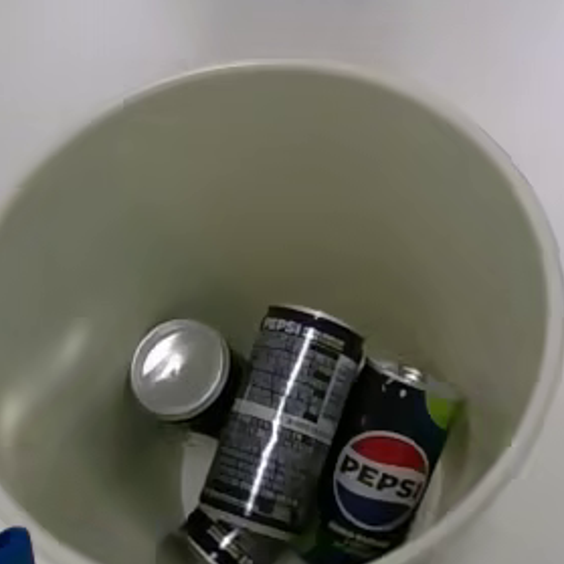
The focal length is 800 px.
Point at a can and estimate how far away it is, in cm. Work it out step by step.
Location: (186, 368)
Edge pixels: (169, 422), (201, 322)
Apparent size = √((201 − 169)² + (422 − 322)²) = 105 px
Actual size ≈ 5.1 cm
Depth = focal length × actual size ÷ apparent size = 800 × 5.1 ÷ 105 = 38.9 cm
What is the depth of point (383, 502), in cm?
35.8
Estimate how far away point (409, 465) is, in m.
0.359
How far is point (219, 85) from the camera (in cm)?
31.3
